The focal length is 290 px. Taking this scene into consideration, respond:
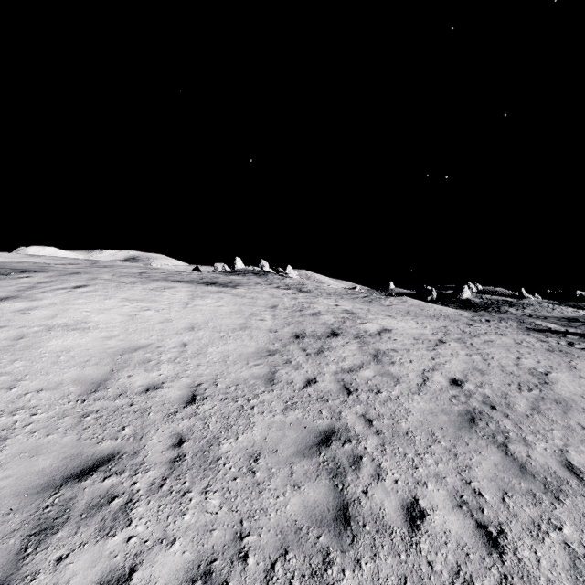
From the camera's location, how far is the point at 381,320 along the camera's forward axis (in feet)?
63.1

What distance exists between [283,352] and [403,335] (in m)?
7.99

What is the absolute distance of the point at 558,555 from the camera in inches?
163

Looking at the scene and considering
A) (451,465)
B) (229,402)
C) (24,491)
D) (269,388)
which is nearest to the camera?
(24,491)

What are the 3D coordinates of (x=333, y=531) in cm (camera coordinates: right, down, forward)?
(57, 334, 409)

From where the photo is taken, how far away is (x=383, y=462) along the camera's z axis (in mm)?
5520

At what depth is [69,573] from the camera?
10.7ft

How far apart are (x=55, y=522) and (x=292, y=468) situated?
3349mm

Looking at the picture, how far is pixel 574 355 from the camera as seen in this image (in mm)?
15078

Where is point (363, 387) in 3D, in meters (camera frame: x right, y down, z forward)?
(2.06, 2.75, 8.50)

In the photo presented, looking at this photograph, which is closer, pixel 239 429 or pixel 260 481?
pixel 260 481

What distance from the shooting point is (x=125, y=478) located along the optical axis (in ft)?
14.8

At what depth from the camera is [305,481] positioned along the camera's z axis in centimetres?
489

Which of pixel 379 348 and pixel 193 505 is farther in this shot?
pixel 379 348

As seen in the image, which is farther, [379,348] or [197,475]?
[379,348]

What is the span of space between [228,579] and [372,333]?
41.7 feet

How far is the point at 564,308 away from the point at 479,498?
6246cm

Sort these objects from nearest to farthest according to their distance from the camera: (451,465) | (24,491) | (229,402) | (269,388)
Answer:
(24,491) < (451,465) < (229,402) < (269,388)

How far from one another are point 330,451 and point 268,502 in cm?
166

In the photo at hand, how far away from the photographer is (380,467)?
17.7 feet

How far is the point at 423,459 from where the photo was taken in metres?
5.78

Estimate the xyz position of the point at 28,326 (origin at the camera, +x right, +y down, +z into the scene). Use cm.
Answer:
(-755, 98, 838)

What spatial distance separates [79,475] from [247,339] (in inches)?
255
